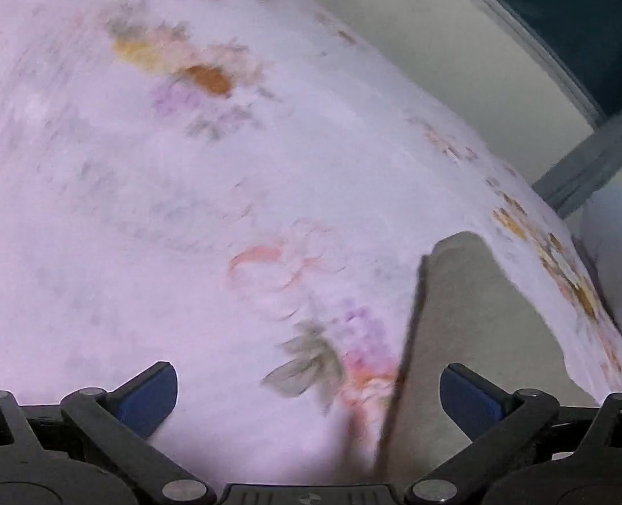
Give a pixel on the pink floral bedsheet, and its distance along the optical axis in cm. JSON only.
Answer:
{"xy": [53, 156], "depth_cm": 18.4}

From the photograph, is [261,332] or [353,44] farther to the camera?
[353,44]

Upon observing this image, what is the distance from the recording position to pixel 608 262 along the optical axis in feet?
3.35

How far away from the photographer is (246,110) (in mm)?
354

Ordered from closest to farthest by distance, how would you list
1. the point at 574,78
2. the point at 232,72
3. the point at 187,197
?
the point at 187,197, the point at 232,72, the point at 574,78

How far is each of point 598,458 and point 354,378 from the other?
157 millimetres

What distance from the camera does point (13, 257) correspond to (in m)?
0.14

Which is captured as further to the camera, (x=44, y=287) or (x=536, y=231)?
(x=536, y=231)

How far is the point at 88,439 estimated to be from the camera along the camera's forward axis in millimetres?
71

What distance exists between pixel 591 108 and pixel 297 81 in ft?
5.59

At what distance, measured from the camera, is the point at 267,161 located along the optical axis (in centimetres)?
31.2

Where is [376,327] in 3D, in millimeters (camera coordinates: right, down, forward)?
(39, 45, 251)

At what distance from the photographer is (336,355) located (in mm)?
213

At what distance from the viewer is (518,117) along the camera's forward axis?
162.9 cm

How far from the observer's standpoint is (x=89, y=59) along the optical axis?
258 millimetres

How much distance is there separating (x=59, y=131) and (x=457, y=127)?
1.03m

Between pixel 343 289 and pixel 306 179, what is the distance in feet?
0.36

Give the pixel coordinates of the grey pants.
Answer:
(465, 327)

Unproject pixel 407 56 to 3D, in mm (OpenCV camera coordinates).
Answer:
(386, -794, 1577)
